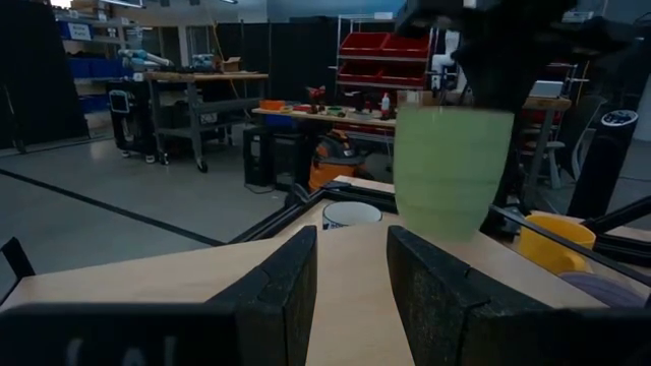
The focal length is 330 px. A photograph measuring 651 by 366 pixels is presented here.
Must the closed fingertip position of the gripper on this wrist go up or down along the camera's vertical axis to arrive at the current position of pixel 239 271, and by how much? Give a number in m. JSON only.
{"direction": "down", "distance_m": 0.050}

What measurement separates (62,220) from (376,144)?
9.434 feet

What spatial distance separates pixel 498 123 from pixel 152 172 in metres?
3.813

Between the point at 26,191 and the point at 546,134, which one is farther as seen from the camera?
the point at 26,191

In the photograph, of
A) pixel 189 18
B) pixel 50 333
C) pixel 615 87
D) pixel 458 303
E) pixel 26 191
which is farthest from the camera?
pixel 189 18

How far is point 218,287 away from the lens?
24.5 centimetres

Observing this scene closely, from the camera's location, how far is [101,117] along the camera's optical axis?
14.975 ft

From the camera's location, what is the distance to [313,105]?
330.2 centimetres

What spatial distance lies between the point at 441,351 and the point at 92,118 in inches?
219.63

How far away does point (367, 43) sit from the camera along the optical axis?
148.99 inches

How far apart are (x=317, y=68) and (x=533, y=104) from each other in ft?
9.461

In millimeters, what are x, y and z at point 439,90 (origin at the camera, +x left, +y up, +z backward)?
(-950, 807, -2780)

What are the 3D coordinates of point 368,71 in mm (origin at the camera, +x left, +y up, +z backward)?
(-478, 1335, -3832)

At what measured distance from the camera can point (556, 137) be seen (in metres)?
2.737

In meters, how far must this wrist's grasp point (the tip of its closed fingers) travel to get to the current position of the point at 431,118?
0.153

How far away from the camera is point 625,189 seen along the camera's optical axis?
3328 mm

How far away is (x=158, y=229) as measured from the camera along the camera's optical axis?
93.76 inches

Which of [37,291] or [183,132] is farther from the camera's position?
[183,132]

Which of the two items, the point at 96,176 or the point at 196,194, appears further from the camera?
the point at 96,176

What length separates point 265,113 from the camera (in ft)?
10.642

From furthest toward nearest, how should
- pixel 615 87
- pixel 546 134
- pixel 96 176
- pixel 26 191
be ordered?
1. pixel 615 87
2. pixel 96 176
3. pixel 26 191
4. pixel 546 134

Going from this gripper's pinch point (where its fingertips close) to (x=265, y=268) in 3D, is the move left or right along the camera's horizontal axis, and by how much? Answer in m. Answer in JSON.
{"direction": "left", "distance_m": 0.024}

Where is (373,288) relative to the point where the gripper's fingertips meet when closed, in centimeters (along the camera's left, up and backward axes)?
(-2.5, -5.9, -14.3)

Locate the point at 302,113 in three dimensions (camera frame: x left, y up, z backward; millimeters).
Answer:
(235, 683, -3088)

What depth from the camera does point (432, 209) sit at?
0.834 ft

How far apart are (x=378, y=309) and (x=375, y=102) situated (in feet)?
10.987

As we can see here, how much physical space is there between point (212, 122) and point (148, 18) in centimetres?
234.1
